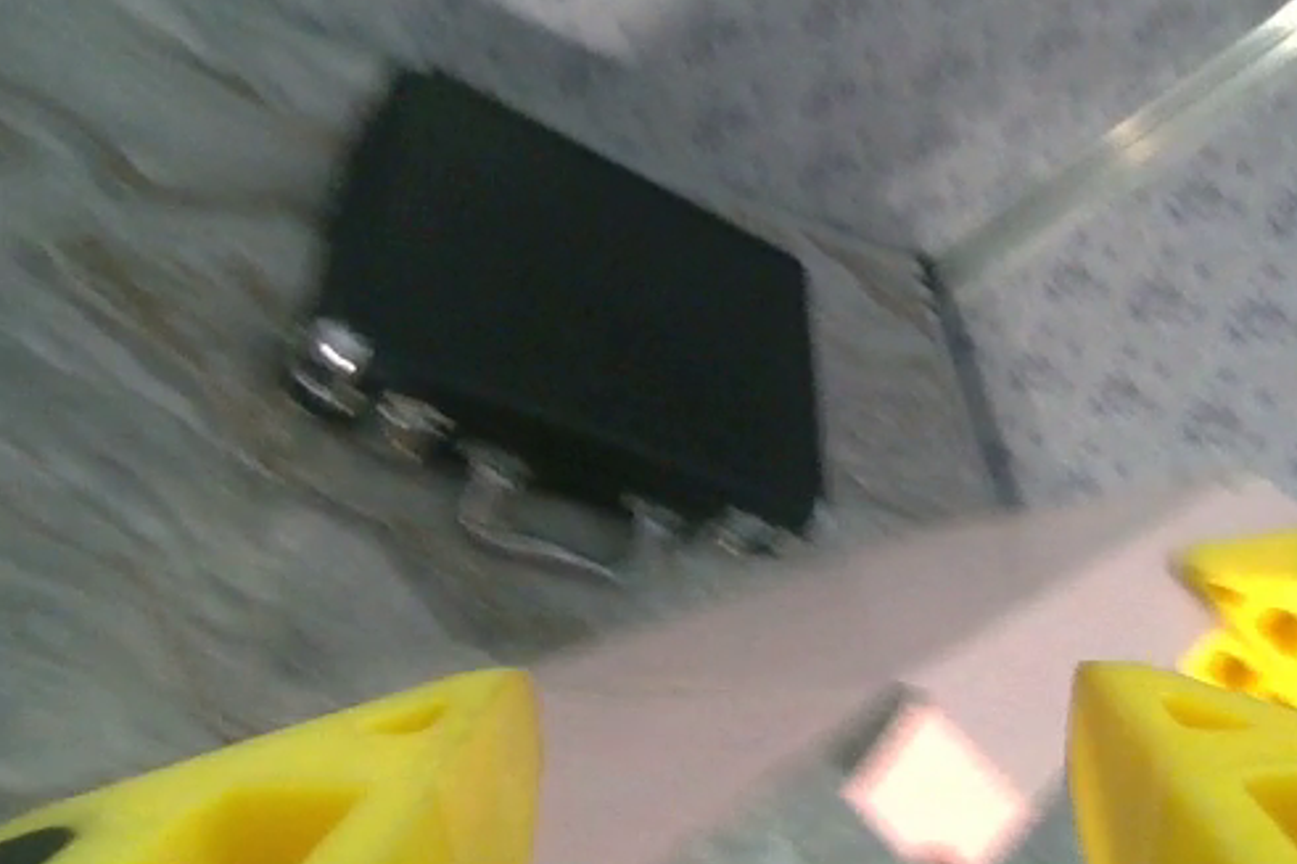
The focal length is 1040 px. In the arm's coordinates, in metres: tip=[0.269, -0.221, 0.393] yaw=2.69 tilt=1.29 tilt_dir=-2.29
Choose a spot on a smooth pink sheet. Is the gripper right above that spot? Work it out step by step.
Smooth pink sheet: at (799, 690)
Spot straight below the gripper: below the picture
Offset right in the picture: about 0.082 m
Offset up in the picture: about 0.055 m
Picture right, in the arm's axes = (cos(yaw), sin(yaw)) = (cos(2.69), sin(2.69)) = (-0.900, 0.436)
Picture up, in the arm's axes = (-sin(yaw), cos(yaw)) = (-0.436, -0.900)
Move = offset right * picture right + offset up * picture up = 0.082 * (-0.900, 0.436) + 0.055 * (-0.436, -0.900) = (-0.098, -0.014) m
Goal = tip + move = (0.269, -0.221) + (-0.098, -0.014) = (0.171, -0.235) m
Length of the move = sqrt((-0.098)^2 + (-0.014)^2) = 0.099 m
Lined up (within 0.02 m)? 0.099 >= 0.02, so no
